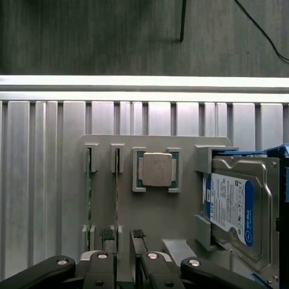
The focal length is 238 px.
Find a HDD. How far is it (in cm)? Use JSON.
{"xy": [232, 208], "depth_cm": 23.9}
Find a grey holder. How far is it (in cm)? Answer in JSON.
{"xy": [160, 210], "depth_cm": 32.3}
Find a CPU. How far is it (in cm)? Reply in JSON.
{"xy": [157, 169], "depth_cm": 31.0}
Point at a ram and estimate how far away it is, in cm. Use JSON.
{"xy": [117, 186], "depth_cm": 31.1}
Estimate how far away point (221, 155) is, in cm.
28.4
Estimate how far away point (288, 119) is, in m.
0.335
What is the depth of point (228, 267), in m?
0.323
